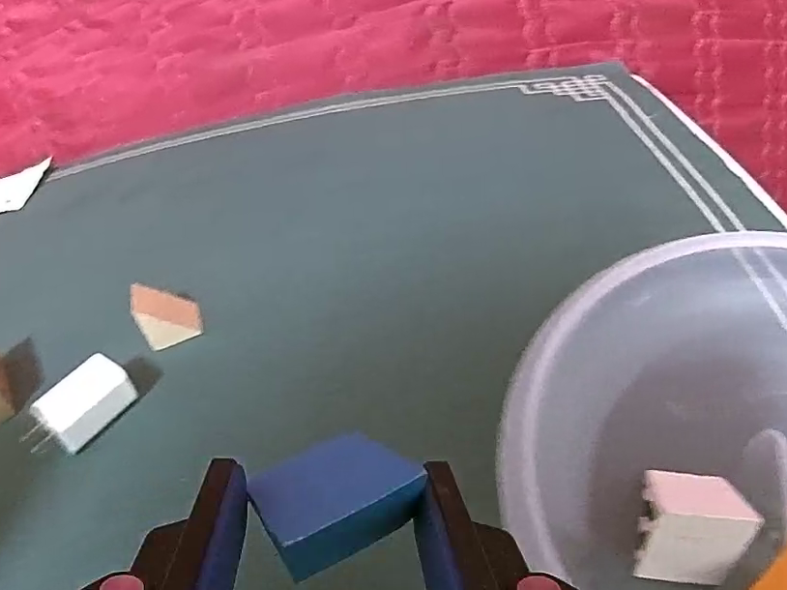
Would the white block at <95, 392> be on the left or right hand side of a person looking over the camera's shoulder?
left
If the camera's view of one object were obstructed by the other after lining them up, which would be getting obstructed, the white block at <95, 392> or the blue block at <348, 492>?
the white block
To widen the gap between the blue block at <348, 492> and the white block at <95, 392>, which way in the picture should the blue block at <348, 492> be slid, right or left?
right
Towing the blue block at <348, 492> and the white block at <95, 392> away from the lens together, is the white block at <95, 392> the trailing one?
no
